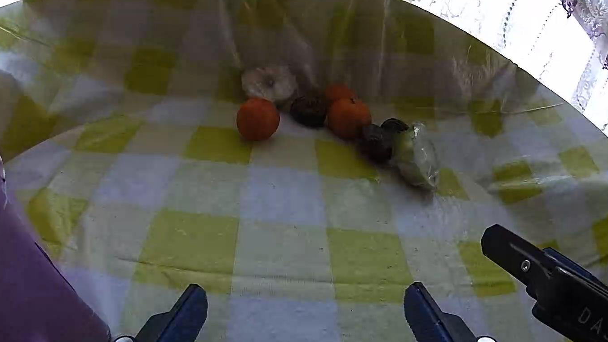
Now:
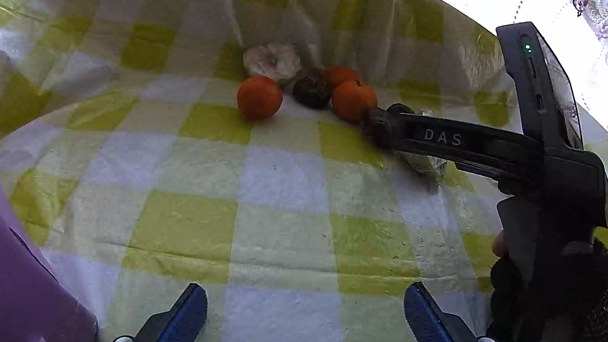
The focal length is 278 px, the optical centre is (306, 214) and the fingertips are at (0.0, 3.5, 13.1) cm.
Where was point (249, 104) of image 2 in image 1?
[248, 126]
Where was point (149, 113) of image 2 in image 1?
[154, 136]
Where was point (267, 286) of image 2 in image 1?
[268, 295]
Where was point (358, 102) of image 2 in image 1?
[353, 119]
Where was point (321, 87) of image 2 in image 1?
[316, 106]
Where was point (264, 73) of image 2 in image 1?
[262, 94]
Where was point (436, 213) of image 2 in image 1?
[431, 224]
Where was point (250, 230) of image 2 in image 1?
[252, 245]
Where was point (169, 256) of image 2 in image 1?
[176, 270]
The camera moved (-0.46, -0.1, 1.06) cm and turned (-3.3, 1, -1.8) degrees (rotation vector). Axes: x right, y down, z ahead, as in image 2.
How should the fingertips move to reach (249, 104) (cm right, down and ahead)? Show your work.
Match in image 1: (248, 126)
Lens distortion: small
With the camera's turn undone = (248, 126) rotated by (3.3, -1, 1.8) degrees = (245, 106)
Disparity in x = 245 - 249 = -4 px, too small to triangulate
Depth ≈ 20.9 cm
Right of the camera ≈ -4.6 cm
Down from the camera ≈ -8.9 cm
From the fingertips = (right, down, depth) - fingertips = (-4.6, -8.9, 20.9) - (0.0, 3.5, 13.1) = (-4.6, -12.4, 7.8) cm
Is that point where the fingertips would close? no
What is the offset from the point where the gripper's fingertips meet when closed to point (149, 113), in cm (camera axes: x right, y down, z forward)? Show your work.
Match in image 1: (154, 136)
Lens distortion: too large to triangulate
Depth ≈ 20.0 cm
Right of the camera ≈ -13.6 cm
Down from the camera ≈ -8.6 cm
From the fingertips = (right, down, depth) - fingertips = (-13.6, -8.6, 20.0) - (0.0, 3.5, 13.1) = (-13.6, -12.1, 6.9) cm
Is that point where the fingertips would close? no
